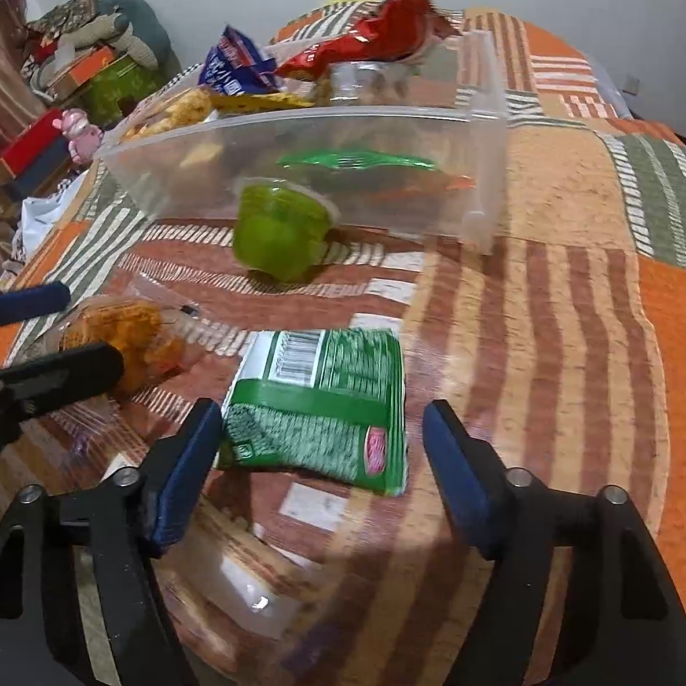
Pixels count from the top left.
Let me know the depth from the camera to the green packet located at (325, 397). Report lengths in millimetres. 113 millimetres
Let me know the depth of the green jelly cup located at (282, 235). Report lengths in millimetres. 166 millimetres
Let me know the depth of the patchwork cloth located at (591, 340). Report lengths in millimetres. 119 millimetres
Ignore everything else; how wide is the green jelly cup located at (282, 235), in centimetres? 5.0 centimetres
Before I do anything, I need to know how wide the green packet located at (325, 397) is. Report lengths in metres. 0.060 metres
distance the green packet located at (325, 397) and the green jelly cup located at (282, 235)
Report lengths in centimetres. 8.6 centimetres
